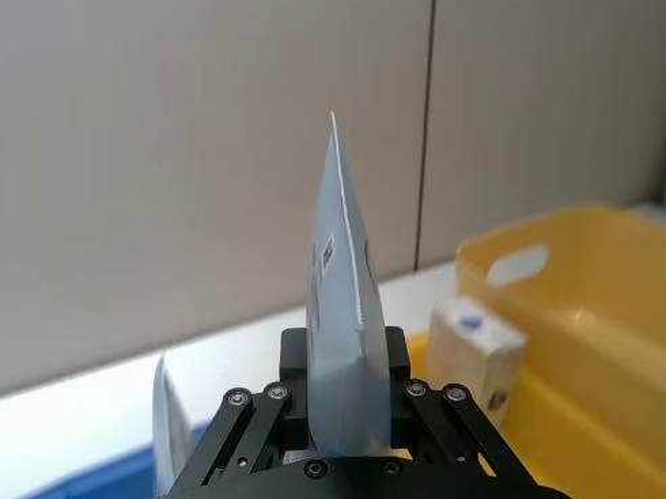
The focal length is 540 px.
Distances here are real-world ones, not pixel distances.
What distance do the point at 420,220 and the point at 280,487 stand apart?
532 mm

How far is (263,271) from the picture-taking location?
1.761ft

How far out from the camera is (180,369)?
47.8 cm

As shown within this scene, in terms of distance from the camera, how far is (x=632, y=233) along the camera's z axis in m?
0.509

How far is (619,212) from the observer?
516 millimetres

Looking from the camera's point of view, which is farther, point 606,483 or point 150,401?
point 150,401

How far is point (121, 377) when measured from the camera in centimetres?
46.5

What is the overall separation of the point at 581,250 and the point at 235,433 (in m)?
0.492

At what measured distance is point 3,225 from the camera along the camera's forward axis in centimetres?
38.6

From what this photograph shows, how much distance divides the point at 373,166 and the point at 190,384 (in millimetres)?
278

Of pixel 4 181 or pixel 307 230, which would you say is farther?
pixel 307 230

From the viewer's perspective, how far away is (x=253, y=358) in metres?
0.500

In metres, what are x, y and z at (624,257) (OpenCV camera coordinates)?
(0.283, 0.008, 0.522)

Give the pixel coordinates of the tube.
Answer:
[340,321]

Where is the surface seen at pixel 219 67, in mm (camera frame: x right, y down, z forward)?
(-90, -144, 431)

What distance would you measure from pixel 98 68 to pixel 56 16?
39 millimetres

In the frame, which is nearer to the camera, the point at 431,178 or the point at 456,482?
the point at 456,482

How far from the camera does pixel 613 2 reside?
0.631 metres
